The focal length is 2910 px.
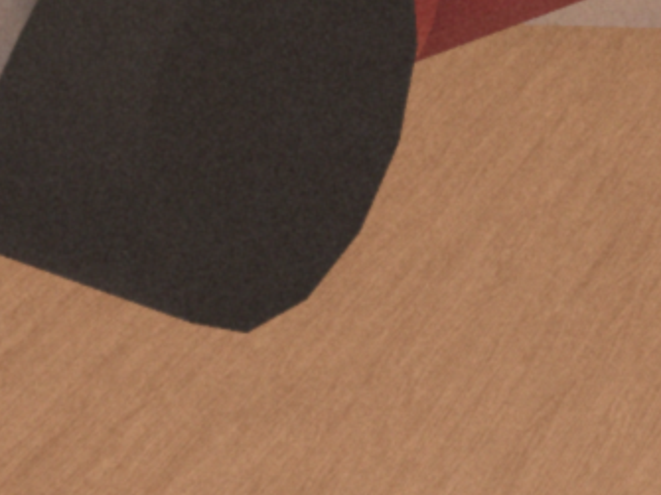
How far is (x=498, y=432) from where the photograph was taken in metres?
2.468

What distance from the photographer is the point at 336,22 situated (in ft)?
1.170

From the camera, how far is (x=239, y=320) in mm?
357

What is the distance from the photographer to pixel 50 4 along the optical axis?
337 mm

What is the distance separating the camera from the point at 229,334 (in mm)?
2617

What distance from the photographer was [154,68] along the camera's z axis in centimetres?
32.8
